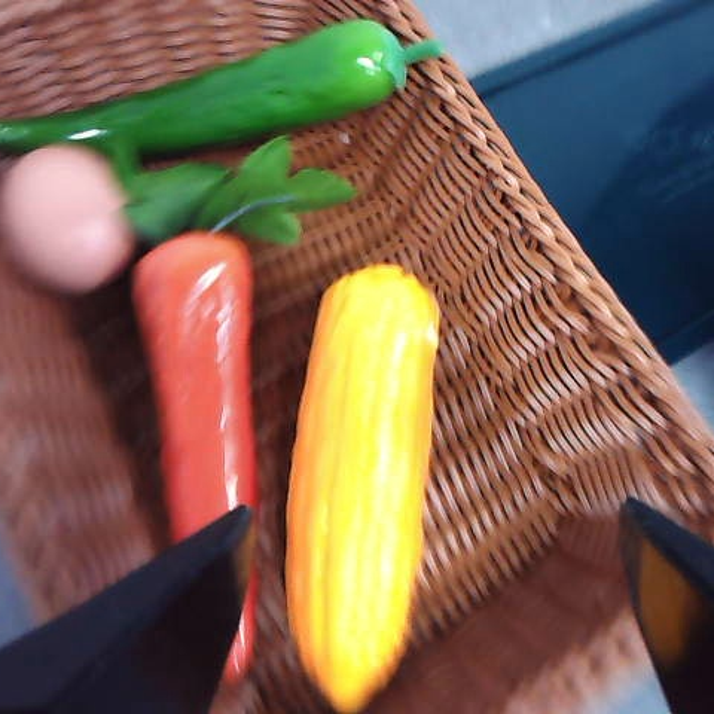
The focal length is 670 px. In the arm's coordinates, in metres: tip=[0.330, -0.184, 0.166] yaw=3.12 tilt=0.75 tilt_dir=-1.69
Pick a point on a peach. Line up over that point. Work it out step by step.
Peach: pixel (61, 216)
Going straight down, the gripper lands at: (415, 567)
Error right in the picture ≈ -0.122 m
Error up in the picture ≈ 0.114 m
Picture right, in the arm's axes = (cos(yaw), sin(yaw)) = (cos(3.12), sin(3.12)) = (-1.000, 0.022)
Picture up, in the arm's axes = (-sin(yaw), cos(yaw)) = (-0.022, -1.000)
Move = error right × picture right + error up × picture up = -0.122 × (-1.000, 0.022) + 0.114 × (-0.022, -1.000) = (0.119, -0.117) m
Target = tip + move = (0.330, -0.184) + (0.119, -0.117) = (0.449, -0.301) m
Distance to move = √(0.119² + (-0.117)²) = 0.167 m
Lined up before moving (within 0.02 m)? 0.167 ≥ 0.02, so no
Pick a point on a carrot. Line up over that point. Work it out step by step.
Carrot: pixel (198, 380)
Going straight down, the gripper lands at: (415, 567)
Error right in the picture ≈ -0.072 m
Error up in the picture ≈ 0.059 m
Picture right, in the arm's axes = (cos(yaw), sin(yaw)) = (cos(3.12), sin(3.12)) = (-1.000, 0.022)
Picture up, in the arm's axes = (-sin(yaw), cos(yaw)) = (-0.022, -1.000)
Move = error right × picture right + error up × picture up = -0.072 × (-1.000, 0.022) + 0.059 × (-0.022, -1.000) = (0.071, -0.061) m
Target = tip + move = (0.330, -0.184) + (0.071, -0.061) = (0.401, -0.245) m
Distance to move = √(0.071² + (-0.061)²) = 0.094 m
Lined up before moving (within 0.02 m)? 0.094 ≥ 0.02, so no
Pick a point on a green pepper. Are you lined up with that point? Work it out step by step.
Green pepper: pixel (222, 97)
Going straight down, the gripper lands at: (415, 567)
Error right in the picture ≈ -0.075 m
Error up in the picture ≈ 0.169 m
Picture right, in the arm's axes = (cos(yaw), sin(yaw)) = (cos(3.12), sin(3.12)) = (-1.000, 0.022)
Picture up, in the arm's axes = (-sin(yaw), cos(yaw)) = (-0.022, -1.000)
Move = error right × picture right + error up × picture up = -0.075 × (-1.000, 0.022) + 0.169 × (-0.022, -1.000) = (0.071, -0.171) m
Target = tip + move = (0.330, -0.184) + (0.071, -0.171) = (0.401, -0.355) m
Distance to move = √(0.071² + (-0.171)²) = 0.185 m
Lined up (within 0.02 m)? 0.185 ≥ 0.02, so no
